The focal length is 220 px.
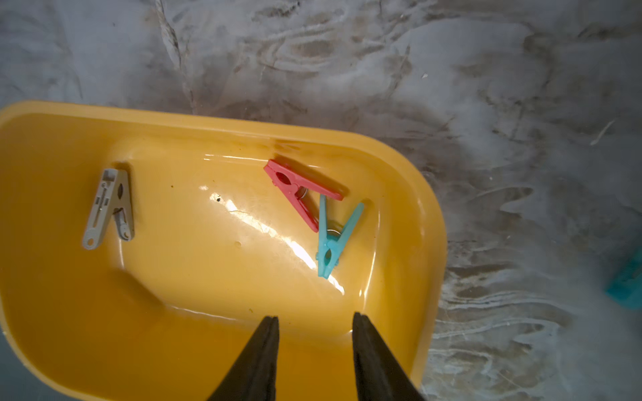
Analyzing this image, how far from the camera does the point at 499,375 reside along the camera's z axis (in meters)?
0.171

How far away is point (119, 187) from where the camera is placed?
0.173 meters

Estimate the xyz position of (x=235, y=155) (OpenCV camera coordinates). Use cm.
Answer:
(-5.9, -2.9, 16.4)

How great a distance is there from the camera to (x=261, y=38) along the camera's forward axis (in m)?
0.152

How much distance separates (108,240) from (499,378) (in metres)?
0.323

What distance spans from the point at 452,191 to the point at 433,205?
7.3cm

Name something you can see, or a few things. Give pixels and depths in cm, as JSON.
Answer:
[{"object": "grey clothespin", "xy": [109, 209], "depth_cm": 16.4}]

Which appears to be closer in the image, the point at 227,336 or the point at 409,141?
the point at 409,141

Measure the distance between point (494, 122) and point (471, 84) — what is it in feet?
0.087

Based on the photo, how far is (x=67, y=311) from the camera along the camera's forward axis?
0.153 m

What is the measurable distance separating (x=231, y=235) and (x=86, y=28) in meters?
0.178

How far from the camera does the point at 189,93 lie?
164 millimetres

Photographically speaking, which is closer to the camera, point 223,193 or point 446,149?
point 446,149

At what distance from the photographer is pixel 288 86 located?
6.10 inches

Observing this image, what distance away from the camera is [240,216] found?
0.564 feet

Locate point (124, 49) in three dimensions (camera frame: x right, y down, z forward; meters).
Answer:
(-0.141, -0.103, 0.165)

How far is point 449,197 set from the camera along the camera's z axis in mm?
154
